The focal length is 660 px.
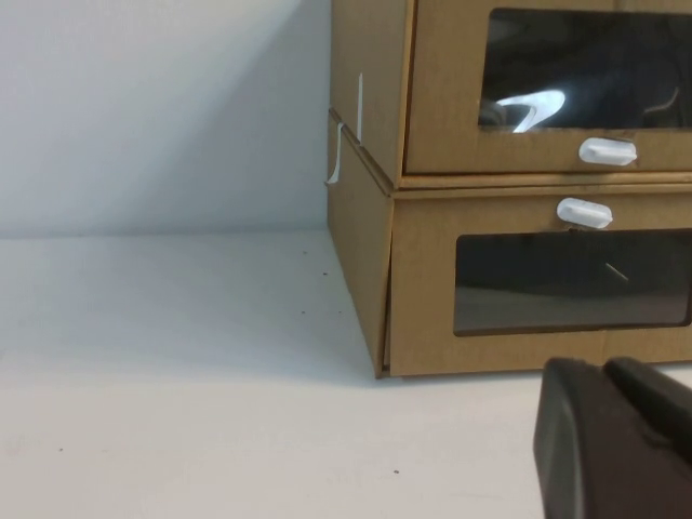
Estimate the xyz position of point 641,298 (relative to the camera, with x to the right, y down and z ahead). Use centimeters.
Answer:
(21.3, 2.4, 47.1)

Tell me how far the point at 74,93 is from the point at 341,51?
26.8 cm

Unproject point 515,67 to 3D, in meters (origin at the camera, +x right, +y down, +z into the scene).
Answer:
(0.103, -0.118, 0.394)

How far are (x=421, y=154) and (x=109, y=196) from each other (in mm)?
416

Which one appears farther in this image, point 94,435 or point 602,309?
point 602,309

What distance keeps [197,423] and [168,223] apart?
0.354 metres

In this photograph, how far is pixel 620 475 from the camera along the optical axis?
74 millimetres

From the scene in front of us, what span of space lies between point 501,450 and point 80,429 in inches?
10.11

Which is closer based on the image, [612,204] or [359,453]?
[359,453]

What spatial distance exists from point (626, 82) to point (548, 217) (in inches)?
3.69

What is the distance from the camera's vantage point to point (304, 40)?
2.175ft

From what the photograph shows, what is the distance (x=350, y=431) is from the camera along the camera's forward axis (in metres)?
0.411

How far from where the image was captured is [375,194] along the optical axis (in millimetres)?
456

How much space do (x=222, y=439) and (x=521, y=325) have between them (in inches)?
8.64

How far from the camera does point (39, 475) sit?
36.8 centimetres

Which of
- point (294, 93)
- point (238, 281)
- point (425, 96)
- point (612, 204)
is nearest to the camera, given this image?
point (425, 96)

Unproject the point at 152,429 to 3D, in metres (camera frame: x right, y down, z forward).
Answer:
(-0.116, 0.101, 0.408)

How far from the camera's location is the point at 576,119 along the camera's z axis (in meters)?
0.412

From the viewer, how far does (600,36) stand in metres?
0.394

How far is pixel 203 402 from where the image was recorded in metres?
0.436

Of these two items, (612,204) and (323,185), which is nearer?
(612,204)

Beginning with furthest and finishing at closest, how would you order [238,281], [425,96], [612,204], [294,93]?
[294,93] → [238,281] → [612,204] → [425,96]

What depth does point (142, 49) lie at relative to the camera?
64.5 centimetres
